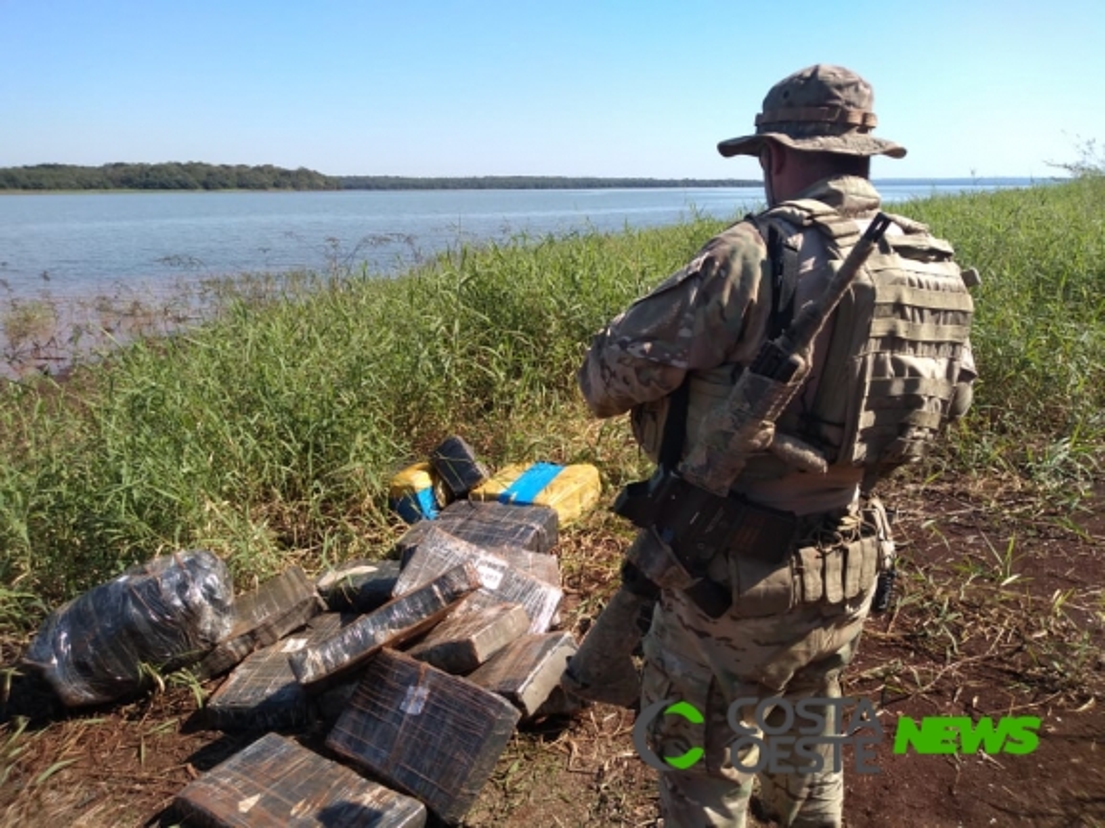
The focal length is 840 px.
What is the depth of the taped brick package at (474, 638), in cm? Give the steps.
Opposite edges: (432, 665), (516, 605)
True span ~ 32.4 cm
Span in pixels = sqrt((516 - 432)**2 + (665 - 605)**2) = 103 px
Depth = focal length * true span / span in pixels = 840 * 32.4 / 103 = 264.2 cm
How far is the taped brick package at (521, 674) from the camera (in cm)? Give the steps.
Opposite edges: (568, 632), (513, 705)
True span ~ 27.5 cm
Span in pixels = sqrt((568 - 513)**2 + (705 - 632)**2) = 91 px
Depth = focal length * true span / span in pixels = 840 * 27.5 / 91 = 253.8 cm
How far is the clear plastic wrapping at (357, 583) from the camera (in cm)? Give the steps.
Opposite edges: (315, 585), (395, 585)
True span ~ 29.6 cm
Span in pixels = 395 - 315 = 80 px
Depth = focal length * true span / span in pixels = 840 * 29.6 / 80 = 310.8 cm
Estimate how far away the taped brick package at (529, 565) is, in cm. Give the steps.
Opposite edges: (486, 548), (561, 582)
True span ~ 31.4 cm
Span in pixels = sqrt((561 - 486)**2 + (582 - 548)**2) = 82 px
Depth = focal length * true span / span in pixels = 840 * 31.4 / 82 = 321.7 cm
